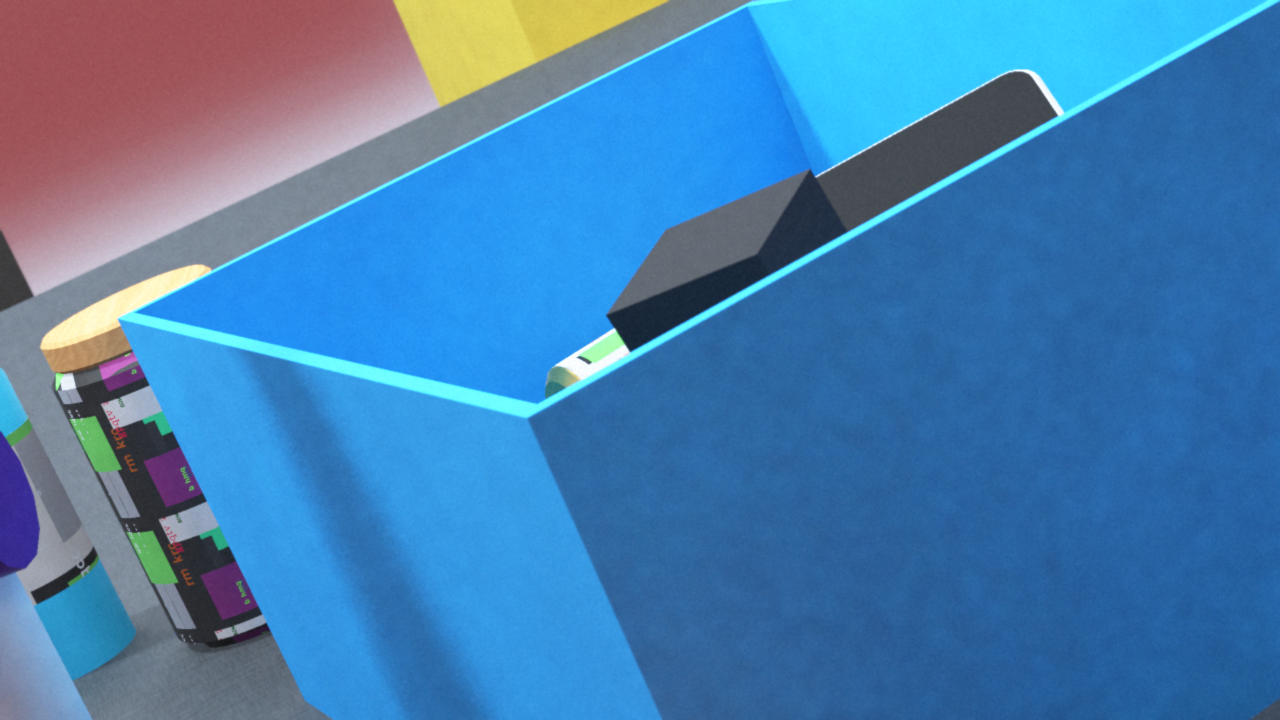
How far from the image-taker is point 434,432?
59.7cm

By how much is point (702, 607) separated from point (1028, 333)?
11.0 cm

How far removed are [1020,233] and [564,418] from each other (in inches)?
5.12

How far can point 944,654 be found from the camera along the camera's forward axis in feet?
1.91

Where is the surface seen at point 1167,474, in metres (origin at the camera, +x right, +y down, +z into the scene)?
(0.137, 0.030, 0.607)

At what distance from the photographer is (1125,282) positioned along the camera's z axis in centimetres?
59.7

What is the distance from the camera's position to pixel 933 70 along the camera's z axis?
887 mm

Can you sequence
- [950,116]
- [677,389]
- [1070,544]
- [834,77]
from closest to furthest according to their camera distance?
[677,389] → [1070,544] → [950,116] → [834,77]

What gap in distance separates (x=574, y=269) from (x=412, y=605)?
28.4 cm

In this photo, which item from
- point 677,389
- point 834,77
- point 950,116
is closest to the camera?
point 677,389

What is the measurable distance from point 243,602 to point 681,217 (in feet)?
0.84

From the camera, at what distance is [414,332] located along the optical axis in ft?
3.06

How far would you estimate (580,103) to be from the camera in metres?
0.96

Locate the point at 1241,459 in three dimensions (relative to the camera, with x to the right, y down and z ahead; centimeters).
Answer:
(15.8, 2.6, 61.8)

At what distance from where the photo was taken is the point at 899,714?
0.58 metres

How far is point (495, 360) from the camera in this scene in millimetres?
950

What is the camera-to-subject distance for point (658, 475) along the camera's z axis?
0.54m

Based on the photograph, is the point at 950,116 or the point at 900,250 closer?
the point at 900,250

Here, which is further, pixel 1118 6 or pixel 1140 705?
pixel 1118 6

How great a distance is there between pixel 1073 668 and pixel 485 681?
0.565 feet

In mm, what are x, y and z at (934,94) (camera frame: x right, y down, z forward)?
(112, -101, 894)

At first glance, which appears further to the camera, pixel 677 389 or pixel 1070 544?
pixel 1070 544

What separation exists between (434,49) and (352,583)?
2340mm
